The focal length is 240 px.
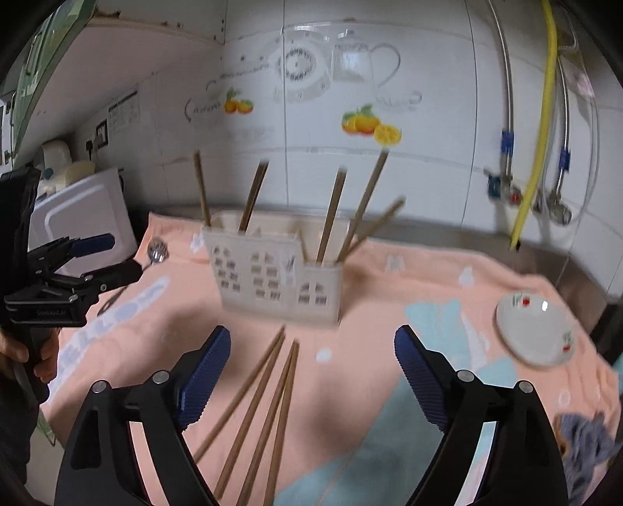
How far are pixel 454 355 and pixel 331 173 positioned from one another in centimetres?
35.4

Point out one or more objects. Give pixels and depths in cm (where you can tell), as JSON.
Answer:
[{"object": "yellow hose", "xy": [546, 128]}, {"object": "cream-white perforated caddy", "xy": [272, 276], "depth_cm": 30.2}, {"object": "peach-pink towel", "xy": [389, 280], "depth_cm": 42.5}, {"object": "white saucer", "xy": [537, 331]}]

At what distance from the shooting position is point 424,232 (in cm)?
38.2

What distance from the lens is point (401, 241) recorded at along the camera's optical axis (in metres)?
0.40

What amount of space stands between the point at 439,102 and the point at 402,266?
301mm

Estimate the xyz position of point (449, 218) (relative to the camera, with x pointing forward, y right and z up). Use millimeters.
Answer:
(376, 251, 84)

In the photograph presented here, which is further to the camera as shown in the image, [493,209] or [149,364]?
[493,209]

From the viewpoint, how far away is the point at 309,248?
1.099ft

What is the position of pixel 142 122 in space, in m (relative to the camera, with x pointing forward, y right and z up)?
(0.416, -0.427, 0.362)

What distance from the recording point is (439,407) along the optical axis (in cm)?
6.3

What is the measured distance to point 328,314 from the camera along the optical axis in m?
0.32

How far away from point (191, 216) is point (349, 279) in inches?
14.62

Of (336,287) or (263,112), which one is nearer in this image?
(336,287)

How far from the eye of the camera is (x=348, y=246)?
0.892ft

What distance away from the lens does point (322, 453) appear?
0.606ft

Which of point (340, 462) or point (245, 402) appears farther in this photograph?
point (245, 402)

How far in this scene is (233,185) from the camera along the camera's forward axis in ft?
1.50

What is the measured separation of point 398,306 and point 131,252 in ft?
2.14
